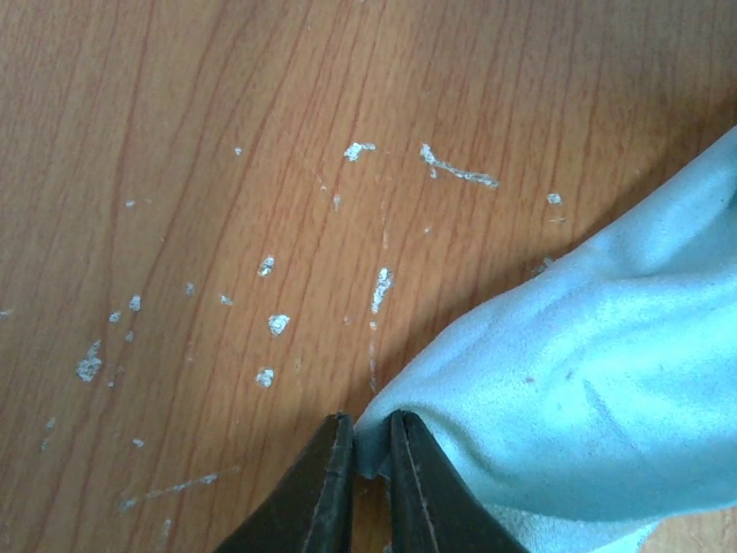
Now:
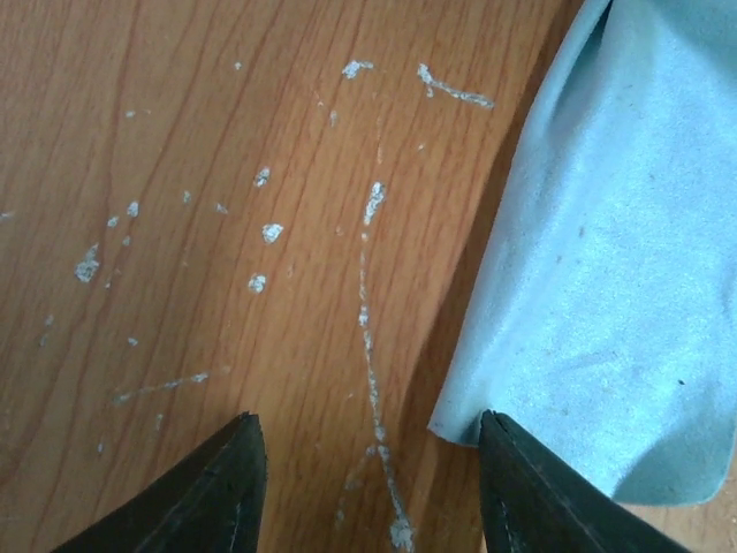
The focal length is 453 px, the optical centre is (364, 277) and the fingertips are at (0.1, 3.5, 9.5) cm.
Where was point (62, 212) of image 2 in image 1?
[62, 308]
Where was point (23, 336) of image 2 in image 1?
[24, 442]
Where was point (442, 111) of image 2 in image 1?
[447, 191]
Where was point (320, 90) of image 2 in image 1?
[322, 174]
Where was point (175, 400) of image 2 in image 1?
[184, 504]
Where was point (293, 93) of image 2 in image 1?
[294, 178]
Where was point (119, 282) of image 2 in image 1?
[122, 381]
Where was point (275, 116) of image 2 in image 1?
[278, 202]
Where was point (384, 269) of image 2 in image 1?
[393, 358]
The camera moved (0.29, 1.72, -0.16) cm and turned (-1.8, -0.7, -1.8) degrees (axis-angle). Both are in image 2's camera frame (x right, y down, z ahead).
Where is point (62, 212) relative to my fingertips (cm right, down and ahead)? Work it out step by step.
Match in image 1: (62, 308)
Lens distortion: small
Corrected for the turn = (62, 308) rotated by (1.8, 0.7, 1.8) degrees = (70, 284)
Parallax in y = 284 - 212 = 72 px
Pixels from centre = 284 - 277 = 7 px
Depth = (focal length · move down - pixels from centre · move ahead) / parallax = (453 · 1.72 - 7 · (-0.16)) / 72 = (779.16 - (-1.12)) / 72 = 780.28 / 72 = 10.8 cm
Right of the camera = (x - centre x) · depth / focal length = (62 - 364) · 10.8 / 453 = -7.2 cm
Down from the camera = (y - centre y) · depth / focal length = (212 - 277) · 10.8 / 453 = -1.5 cm
Offset = (right, down, depth) - fingertips = (-7.2, -1.5, 10.8) - (0.1, 3.5, 9.5) = (-7.3, -5.0, 1.3) cm
Between the fingers? no
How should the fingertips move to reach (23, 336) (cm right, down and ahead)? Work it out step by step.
Match in image 1: (24, 442)
Lens distortion: small
Corrected for the turn = (24, 442) rotated by (1.8, 0.7, 1.8) degrees = (31, 414)
Parallax in y = 414 - 336 = 78 px
Pixels from centre = 414 - 277 = 137 px
Depth = (focal length · move down - pixels from centre · move ahead) / parallax = (453 · 1.72 - 137 · (-0.16)) / 78 = (779.16 - (-21.92)) / 78 = 801.08 / 78 = 10.3 cm
Right of the camera ≈ -7.9 cm
Down from the camera ≈ 1.4 cm
Offset = (right, down, depth) - fingertips = (-7.9, 1.4, 10.3) - (0.1, 3.5, 9.5) = (-8.0, -2.1, 0.8) cm
Between the fingers? no
